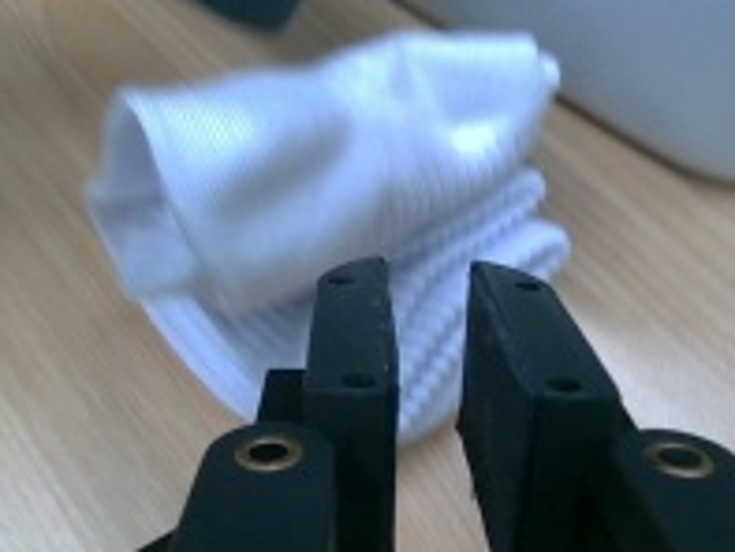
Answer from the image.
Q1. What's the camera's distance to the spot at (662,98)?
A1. 19 centimeters

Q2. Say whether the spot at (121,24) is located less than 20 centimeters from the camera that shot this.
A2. No

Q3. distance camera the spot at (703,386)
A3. 17 centimeters

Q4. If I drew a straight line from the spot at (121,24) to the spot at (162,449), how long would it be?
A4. 14 centimeters

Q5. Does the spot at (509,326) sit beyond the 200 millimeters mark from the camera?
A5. No

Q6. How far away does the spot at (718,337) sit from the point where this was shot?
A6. 18 centimeters

